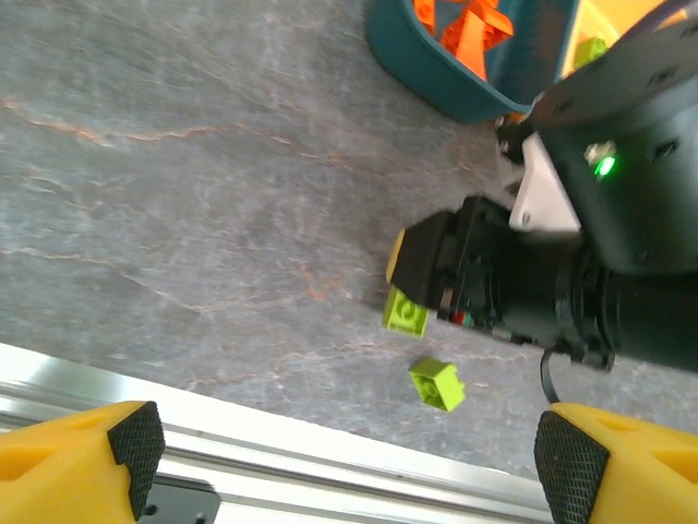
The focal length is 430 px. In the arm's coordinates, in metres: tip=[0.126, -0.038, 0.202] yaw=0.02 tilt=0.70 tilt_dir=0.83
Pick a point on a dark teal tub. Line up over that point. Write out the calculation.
Dark teal tub: at (525, 64)
Going straight down, the gripper lands at: (193, 331)
Offset right in the picture: about 0.267 m
Offset up in the picture: about 0.212 m
Picture right, in the arm's axes = (cos(yaw), sin(yaw)) = (cos(0.02), sin(0.02)) = (1.000, 0.020)
Picture up, in the arm's axes = (-sin(yaw), cos(yaw)) = (-0.020, 1.000)
Move = offset right * picture right + offset up * picture up = 0.267 * (1.000, 0.020) + 0.212 * (-0.020, 1.000) = (0.263, 0.217) m
New position = tip + move = (0.126, -0.038) + (0.263, 0.217) = (0.389, 0.179) m
Length of the move = sqrt(0.263^2 + 0.217^2) = 0.341 m
Lined up already (within 0.02 m)? 0.341 >= 0.02, so no
